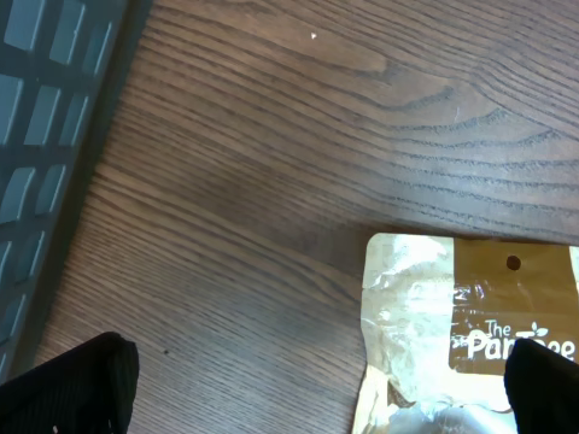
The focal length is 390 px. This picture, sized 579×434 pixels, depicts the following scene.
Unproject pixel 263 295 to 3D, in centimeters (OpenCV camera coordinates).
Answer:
(-1.6, 4.9, 24.4)

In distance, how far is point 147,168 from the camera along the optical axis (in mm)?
246

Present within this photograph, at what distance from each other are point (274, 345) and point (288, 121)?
0.14 m

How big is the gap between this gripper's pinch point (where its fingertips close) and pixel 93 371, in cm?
4.8

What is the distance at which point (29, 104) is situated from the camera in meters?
0.16

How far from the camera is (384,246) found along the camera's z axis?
0.21m

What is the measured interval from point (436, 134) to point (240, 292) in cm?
15.0

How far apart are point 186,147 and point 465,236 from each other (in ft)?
0.57

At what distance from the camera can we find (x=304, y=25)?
0.22 metres

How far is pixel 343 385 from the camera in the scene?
243 millimetres

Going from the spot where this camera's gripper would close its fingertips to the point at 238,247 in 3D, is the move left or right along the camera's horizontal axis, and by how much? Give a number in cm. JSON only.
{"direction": "left", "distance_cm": 3.6}

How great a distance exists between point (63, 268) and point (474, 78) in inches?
10.92

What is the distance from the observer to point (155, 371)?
261mm

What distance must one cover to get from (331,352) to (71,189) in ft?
0.58

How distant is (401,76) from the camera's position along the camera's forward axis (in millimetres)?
217

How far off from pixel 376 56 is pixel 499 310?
0.15 m

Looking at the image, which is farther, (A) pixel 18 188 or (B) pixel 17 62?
(A) pixel 18 188

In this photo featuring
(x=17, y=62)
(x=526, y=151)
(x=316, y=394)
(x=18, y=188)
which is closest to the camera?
(x=17, y=62)

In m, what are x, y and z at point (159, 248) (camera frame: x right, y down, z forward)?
(-0.080, 0.020, 0.251)

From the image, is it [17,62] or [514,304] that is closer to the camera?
[17,62]

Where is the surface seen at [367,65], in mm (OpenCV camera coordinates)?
(44, -86, 220)

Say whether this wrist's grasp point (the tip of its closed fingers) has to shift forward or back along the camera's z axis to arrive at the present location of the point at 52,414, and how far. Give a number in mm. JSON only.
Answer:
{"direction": "back", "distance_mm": 21}

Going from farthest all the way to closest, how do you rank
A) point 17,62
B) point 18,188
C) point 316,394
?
point 316,394
point 18,188
point 17,62

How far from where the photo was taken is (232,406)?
0.840ft

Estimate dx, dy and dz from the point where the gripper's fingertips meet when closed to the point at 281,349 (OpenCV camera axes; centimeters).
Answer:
(-1.0, 4.9, 15.1)

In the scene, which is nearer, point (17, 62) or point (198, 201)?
point (17, 62)

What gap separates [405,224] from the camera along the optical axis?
0.742ft
